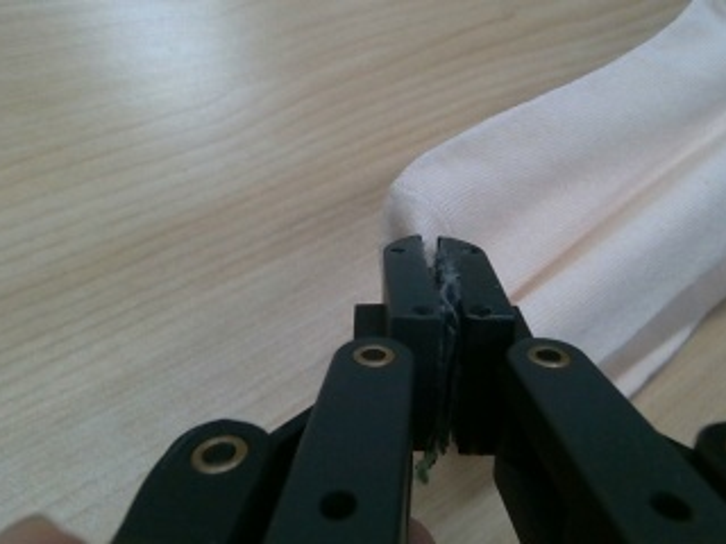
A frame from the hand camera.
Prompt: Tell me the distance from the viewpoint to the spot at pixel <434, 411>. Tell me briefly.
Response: Somewhere near 8.4 centimeters.

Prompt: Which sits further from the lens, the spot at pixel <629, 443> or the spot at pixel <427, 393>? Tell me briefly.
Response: Looks like the spot at pixel <427, 393>.

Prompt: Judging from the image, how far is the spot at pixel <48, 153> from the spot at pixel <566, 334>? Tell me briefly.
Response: roughly 17.4 centimeters

